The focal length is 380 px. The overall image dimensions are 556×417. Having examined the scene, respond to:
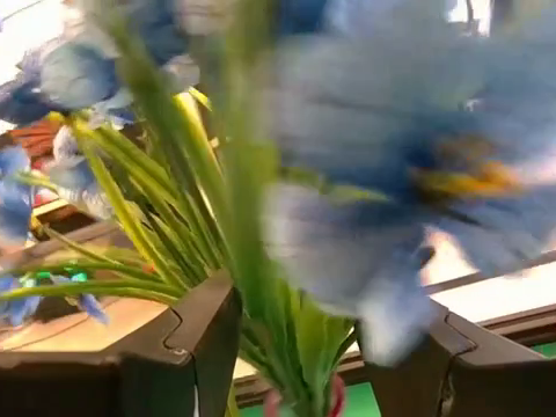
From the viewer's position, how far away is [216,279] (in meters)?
0.09

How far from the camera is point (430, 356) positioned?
0.216ft

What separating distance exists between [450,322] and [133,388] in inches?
2.13

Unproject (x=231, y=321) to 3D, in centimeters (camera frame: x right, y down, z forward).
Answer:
(-1.0, 2.4, 7.9)

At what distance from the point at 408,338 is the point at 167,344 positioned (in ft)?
0.15

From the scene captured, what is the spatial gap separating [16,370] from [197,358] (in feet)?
0.09

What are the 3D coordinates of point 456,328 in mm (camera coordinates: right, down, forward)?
(31, 21, 65)

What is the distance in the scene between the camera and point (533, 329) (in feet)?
0.89

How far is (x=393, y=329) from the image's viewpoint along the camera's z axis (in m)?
0.07

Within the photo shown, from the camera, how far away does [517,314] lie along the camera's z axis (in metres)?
0.28

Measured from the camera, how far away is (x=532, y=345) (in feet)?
0.90

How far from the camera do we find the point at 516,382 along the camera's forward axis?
45 mm

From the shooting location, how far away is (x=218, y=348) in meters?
0.07
